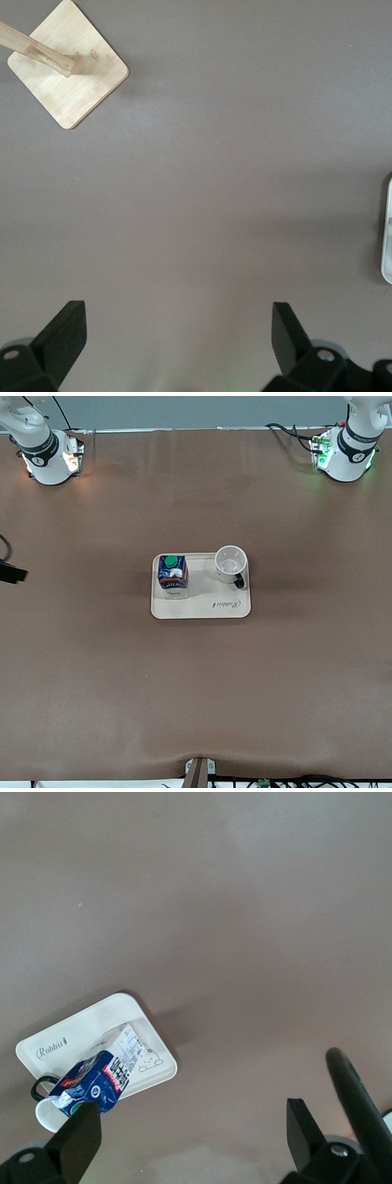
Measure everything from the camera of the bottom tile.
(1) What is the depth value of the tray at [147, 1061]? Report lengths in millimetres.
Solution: Depth: 685 millimetres.
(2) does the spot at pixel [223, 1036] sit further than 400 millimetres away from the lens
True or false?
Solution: true
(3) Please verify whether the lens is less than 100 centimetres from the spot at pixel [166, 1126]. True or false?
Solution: true
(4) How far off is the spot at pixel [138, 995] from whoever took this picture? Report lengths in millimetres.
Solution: Maybe 630 millimetres.
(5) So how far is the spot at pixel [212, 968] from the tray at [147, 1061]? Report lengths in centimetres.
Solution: Roughly 25.5 centimetres in a straight line.
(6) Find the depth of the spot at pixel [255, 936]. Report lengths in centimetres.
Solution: It's about 56.1 centimetres away.
